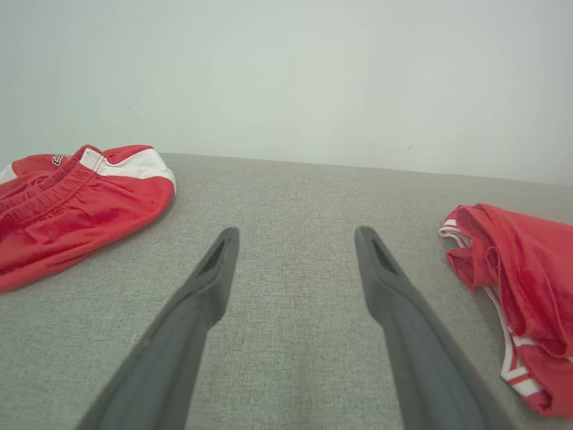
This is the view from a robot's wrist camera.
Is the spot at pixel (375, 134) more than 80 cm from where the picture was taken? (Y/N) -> N
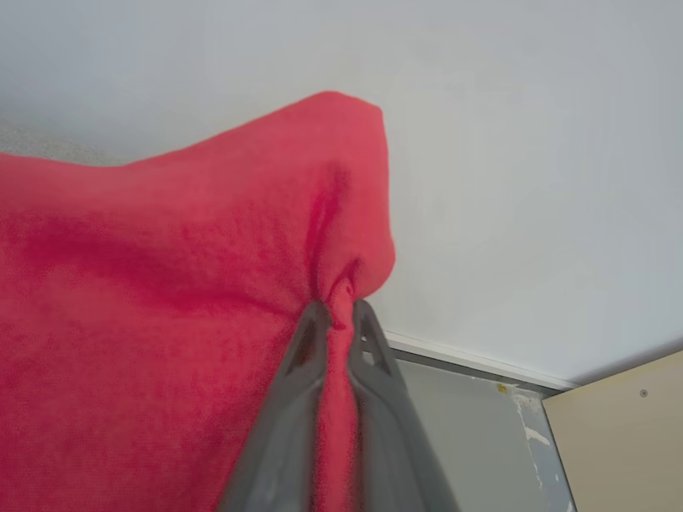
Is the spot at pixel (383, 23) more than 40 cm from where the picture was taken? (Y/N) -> N
